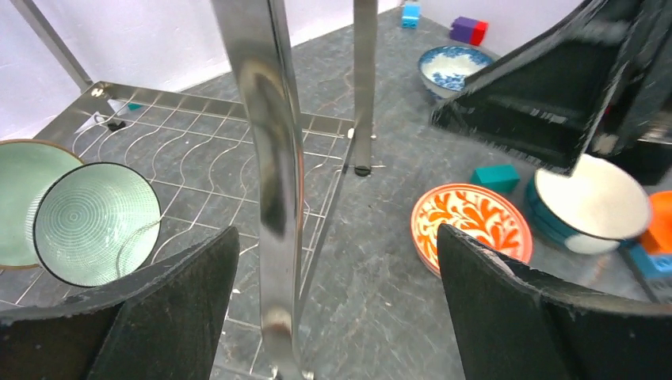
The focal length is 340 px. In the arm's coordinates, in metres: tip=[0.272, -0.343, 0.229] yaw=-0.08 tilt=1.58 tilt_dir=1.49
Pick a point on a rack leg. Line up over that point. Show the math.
Rack leg: pixel (250, 19)
Where the gripper would land: (341, 361)
Gap right in the image ~ -0.024 m
Gap up in the image ~ 0.024 m
Image right, in the arm's axes = (cos(yaw), sin(yaw)) = (cos(-0.08), sin(-0.08)) = (0.997, -0.080)
Image up, in the arm's axes = (-sin(yaw), cos(yaw)) = (0.080, 0.997)
Move = gap right * image right + gap up * image up = -0.024 * (0.997, -0.080) + 0.024 * (0.080, 0.997) = (-0.022, 0.026) m
Target = tip + move = (0.272, -0.343) + (-0.022, 0.026) = (0.250, -0.317) m
Distance to move = sqrt((-0.022)**2 + 0.026**2) = 0.034 m
Lined up before moving (within 0.02 m)? 0.034 >= 0.02, so no
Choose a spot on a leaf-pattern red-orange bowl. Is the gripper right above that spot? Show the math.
Leaf-pattern red-orange bowl: pixel (460, 205)
Where the gripper would land: (341, 361)
Gap right in the image ~ 0.133 m
Gap up in the image ~ 0.148 m
Image right, in the arm's axes = (cos(yaw), sin(yaw)) = (cos(-0.08), sin(-0.08)) = (0.997, -0.080)
Image up, in the arm's axes = (-sin(yaw), cos(yaw)) = (0.080, 0.997)
Move = gap right * image right + gap up * image up = 0.133 * (0.997, -0.080) + 0.148 * (0.080, 0.997) = (0.144, 0.137) m
Target = tip + move = (0.272, -0.343) + (0.144, 0.137) = (0.416, -0.206) m
Distance to move = sqrt(0.144**2 + 0.137**2) = 0.199 m
Lined up (within 0.02 m)? 0.199 >= 0.02, so no
